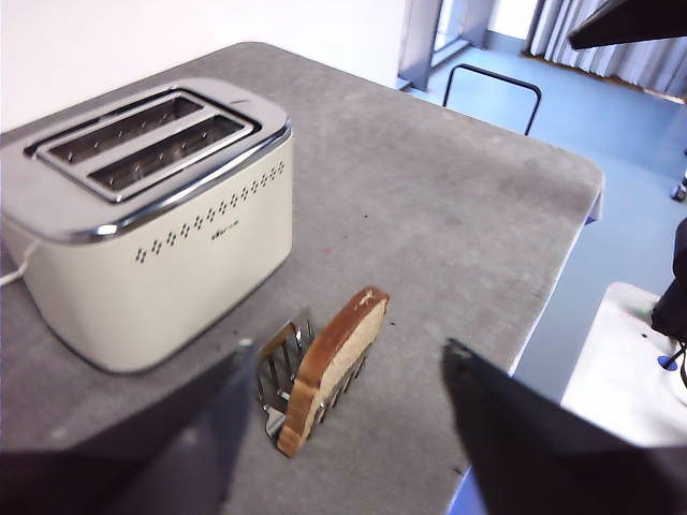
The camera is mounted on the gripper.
[request] Give me the fingertip distance to the toaster at (151, 215). Measure in cm.
[reply] 27.2
[request] Can you confirm the bread at (334, 366) lies to the right of the end effector?
[reply] no
[request] What is the separation between the fingertips and the rack at (281, 366), in cm?
[reply] 36.0
[request] Homework: given the wrist camera view, must the robot's hand move up or down to point directly at the bread at (334, 366)?
[reply] down
[request] Forward gap along the gripper's axis between gripper tips and the bread at (334, 366), in cm?
[reply] 18.0
